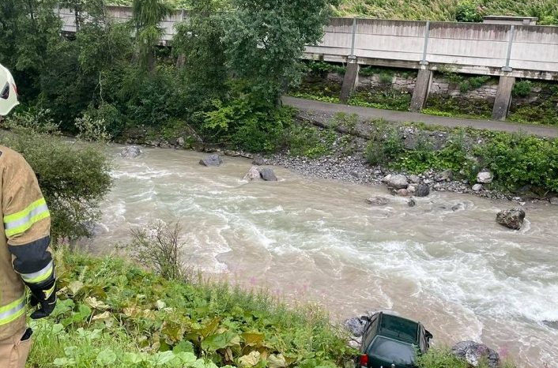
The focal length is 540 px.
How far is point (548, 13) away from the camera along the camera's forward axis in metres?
26.4

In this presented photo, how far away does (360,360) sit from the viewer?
8.42 m

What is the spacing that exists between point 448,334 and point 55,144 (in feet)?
30.9

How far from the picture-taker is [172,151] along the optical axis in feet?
76.0

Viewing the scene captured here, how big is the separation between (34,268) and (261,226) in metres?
12.4

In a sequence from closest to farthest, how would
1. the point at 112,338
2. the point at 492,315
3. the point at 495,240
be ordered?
the point at 112,338
the point at 492,315
the point at 495,240

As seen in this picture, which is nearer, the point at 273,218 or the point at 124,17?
the point at 273,218

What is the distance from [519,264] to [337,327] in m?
6.73

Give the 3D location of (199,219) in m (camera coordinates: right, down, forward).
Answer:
(-2.29, 1.00, 15.58)

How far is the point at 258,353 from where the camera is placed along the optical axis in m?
5.75

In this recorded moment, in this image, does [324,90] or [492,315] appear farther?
[324,90]

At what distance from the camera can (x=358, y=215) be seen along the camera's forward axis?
1647cm

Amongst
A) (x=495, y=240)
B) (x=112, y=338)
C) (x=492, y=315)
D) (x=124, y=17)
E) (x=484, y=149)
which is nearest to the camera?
(x=112, y=338)

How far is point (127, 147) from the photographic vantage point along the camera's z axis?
22.9m

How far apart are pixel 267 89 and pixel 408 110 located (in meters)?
6.29

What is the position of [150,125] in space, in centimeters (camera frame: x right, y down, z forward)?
(-588, -270, 2458)

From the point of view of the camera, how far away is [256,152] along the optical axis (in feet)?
73.7

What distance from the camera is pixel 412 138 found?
20374 millimetres

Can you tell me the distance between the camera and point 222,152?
22802 millimetres

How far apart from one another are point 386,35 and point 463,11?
6405 millimetres

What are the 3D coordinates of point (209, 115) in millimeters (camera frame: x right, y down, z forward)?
(-2964, -2895, 22782)

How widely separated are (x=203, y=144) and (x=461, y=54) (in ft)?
37.9

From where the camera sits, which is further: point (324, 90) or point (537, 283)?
point (324, 90)
